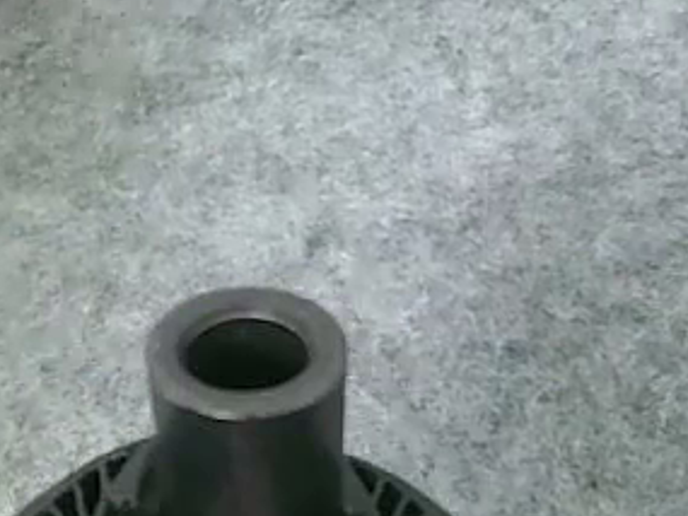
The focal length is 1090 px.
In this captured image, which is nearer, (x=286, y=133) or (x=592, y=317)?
(x=592, y=317)

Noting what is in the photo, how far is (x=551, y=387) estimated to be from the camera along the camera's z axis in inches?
9.19

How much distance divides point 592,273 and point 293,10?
0.11 metres

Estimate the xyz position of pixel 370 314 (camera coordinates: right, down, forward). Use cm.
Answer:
(0.6, 1.3, 24.7)

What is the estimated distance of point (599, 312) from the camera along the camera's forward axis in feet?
0.78

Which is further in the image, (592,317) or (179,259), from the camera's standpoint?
(179,259)

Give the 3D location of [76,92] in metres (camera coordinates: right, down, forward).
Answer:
(-0.071, -0.044, 0.288)

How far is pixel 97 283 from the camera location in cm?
26.2

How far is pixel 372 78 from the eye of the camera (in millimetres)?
274

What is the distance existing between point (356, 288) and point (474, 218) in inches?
1.26

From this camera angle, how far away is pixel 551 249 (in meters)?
0.25

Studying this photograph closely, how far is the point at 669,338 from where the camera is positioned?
234 mm

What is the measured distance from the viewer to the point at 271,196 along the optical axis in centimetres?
26.4

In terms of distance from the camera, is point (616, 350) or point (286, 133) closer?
point (616, 350)

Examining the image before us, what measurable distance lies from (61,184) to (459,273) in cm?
10.4

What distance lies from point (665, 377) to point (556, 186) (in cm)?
5.1

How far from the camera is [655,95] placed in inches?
10.21

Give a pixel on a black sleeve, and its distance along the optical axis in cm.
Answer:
(249,456), 9.8 cm
